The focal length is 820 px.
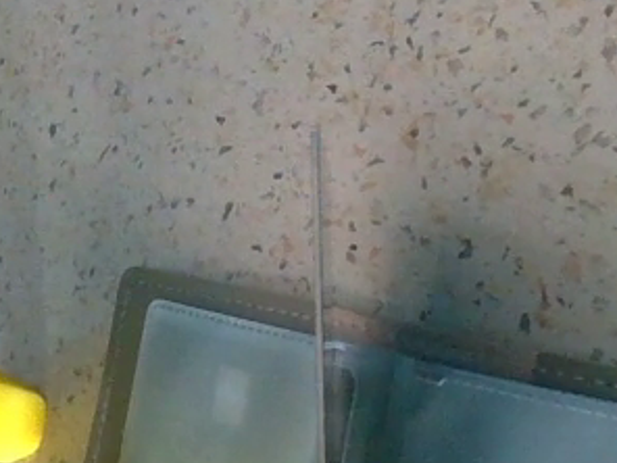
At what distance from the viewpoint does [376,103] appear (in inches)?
6.40

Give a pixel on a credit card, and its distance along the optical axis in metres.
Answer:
[319, 303], 0.159 metres

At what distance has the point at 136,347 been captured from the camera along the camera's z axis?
19.1 cm

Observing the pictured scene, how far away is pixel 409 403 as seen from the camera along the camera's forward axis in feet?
0.473

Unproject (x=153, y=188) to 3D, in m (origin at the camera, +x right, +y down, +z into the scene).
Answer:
(-0.037, -0.010, 0.198)

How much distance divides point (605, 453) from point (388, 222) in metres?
0.057

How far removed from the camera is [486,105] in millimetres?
148

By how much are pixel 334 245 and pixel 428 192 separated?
0.022 metres

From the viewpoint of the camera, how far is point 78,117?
0.725 ft

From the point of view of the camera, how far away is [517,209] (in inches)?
5.53

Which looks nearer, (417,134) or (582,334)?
(582,334)

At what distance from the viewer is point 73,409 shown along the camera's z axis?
201mm

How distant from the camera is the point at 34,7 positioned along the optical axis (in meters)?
0.244

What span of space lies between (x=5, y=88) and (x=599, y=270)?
0.185 meters

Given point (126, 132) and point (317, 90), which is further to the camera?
point (126, 132)

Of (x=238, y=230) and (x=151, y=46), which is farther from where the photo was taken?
(x=151, y=46)

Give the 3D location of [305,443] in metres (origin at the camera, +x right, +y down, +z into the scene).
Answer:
(-0.001, 0.039, 0.147)

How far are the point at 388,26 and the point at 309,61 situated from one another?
0.020 metres
